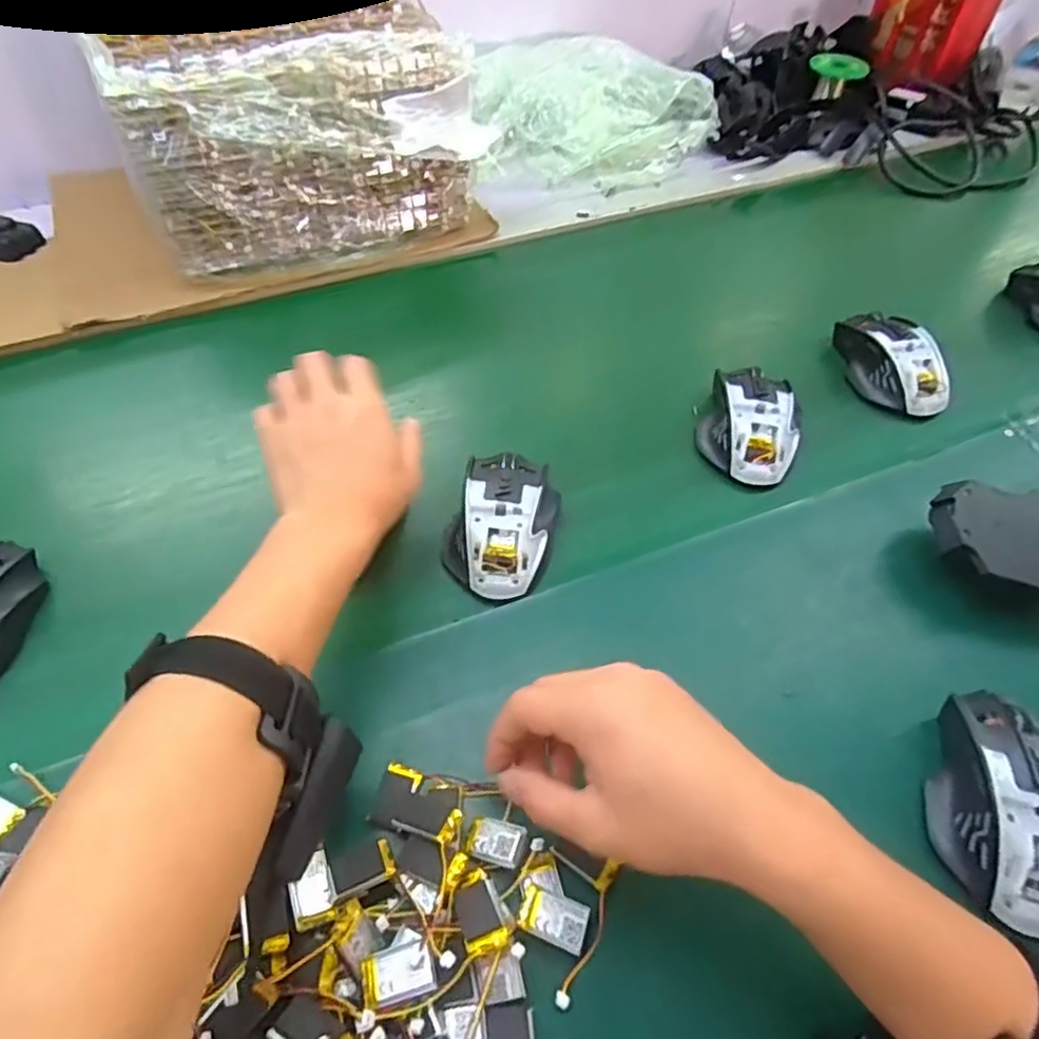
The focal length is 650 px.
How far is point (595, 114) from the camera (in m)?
0.728
